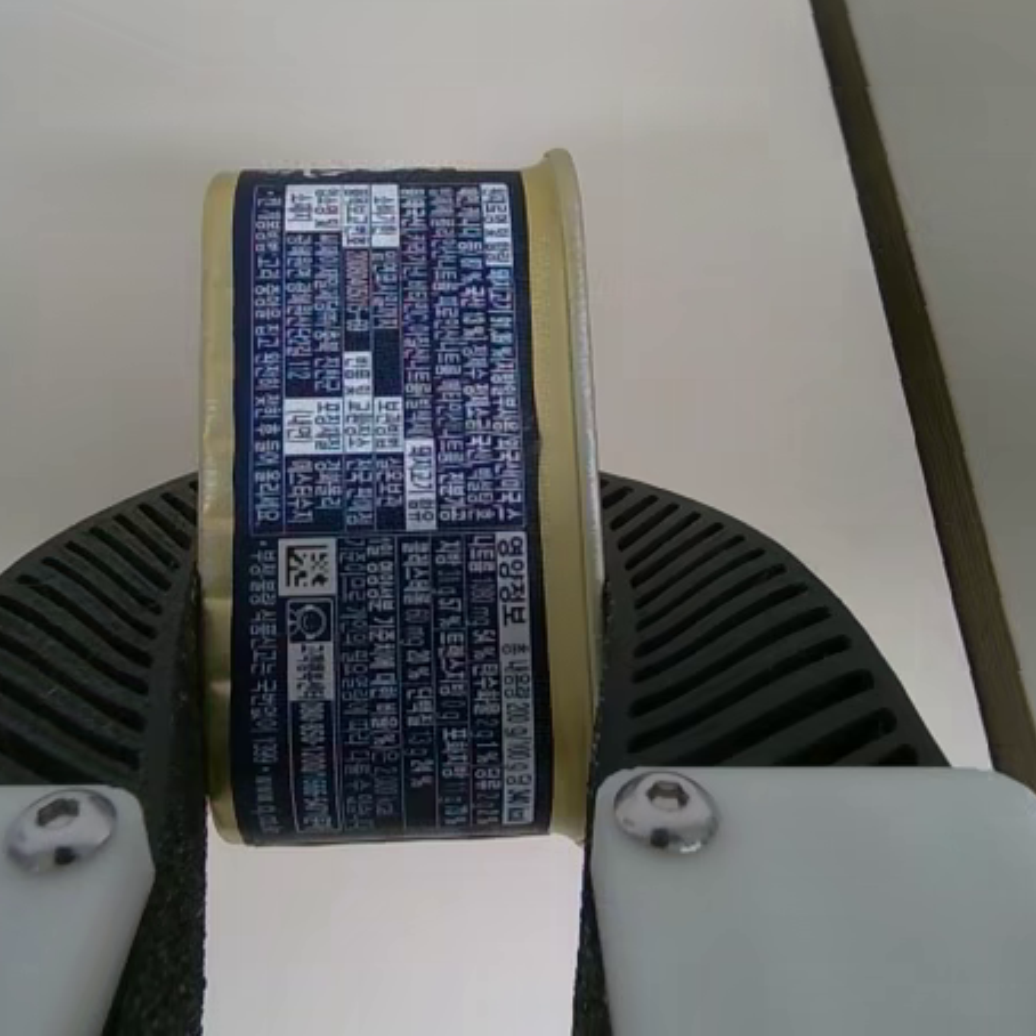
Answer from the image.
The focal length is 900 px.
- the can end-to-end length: 77 mm
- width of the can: 45 mm
